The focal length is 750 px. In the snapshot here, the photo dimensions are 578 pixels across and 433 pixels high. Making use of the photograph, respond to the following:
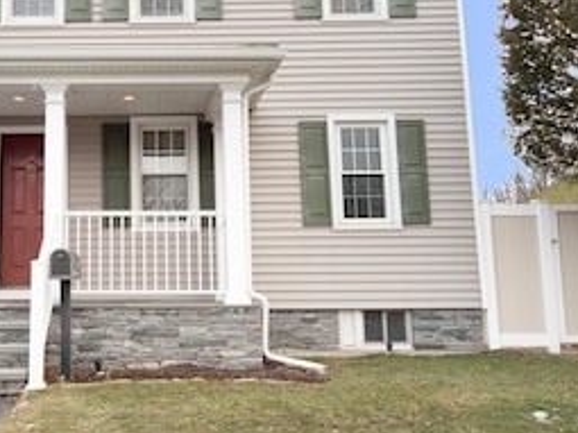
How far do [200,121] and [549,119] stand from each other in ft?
13.5

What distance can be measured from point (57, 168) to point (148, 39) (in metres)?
2.82

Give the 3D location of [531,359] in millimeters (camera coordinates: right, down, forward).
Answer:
(2518, 1497, 9116)

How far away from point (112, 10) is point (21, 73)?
2.41m

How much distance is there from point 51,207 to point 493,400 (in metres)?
4.23

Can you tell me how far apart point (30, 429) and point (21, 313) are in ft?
8.18

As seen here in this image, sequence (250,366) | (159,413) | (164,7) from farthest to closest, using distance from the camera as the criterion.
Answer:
1. (164,7)
2. (250,366)
3. (159,413)

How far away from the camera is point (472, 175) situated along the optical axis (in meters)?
10.1

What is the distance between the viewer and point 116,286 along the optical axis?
8589 mm

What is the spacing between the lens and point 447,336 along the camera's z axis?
32.6 feet

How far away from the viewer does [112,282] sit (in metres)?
7.99

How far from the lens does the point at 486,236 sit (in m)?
9.97

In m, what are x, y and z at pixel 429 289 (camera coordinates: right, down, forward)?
(1.63, 0.85, 9.90)

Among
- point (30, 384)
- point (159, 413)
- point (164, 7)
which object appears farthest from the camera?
point (164, 7)

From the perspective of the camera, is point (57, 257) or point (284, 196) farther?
point (284, 196)

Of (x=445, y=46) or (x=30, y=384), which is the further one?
(x=445, y=46)

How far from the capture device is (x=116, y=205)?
30.0ft

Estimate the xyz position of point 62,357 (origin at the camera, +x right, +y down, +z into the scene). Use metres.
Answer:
(-2.09, 1.30, 6.84)

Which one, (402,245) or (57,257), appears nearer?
(57,257)

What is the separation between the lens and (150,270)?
893 cm

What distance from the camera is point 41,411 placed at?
548 cm

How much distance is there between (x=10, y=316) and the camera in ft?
23.5

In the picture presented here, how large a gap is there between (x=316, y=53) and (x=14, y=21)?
3969 mm
